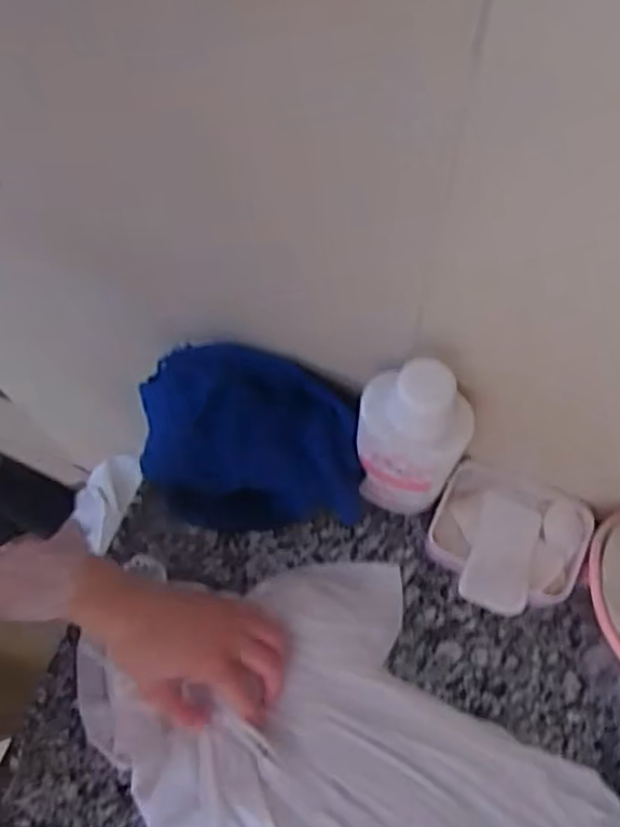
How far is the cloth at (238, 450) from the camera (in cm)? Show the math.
Edge pixels: (139, 460), (359, 460)
True size ≈ 18.2 cm
Size in the image = 359 - 139 = 220 px
Focal length ≈ 740 px
Depth = focal length × true size / size in the image = 740 × 18.2 / 220 = 61.2 cm
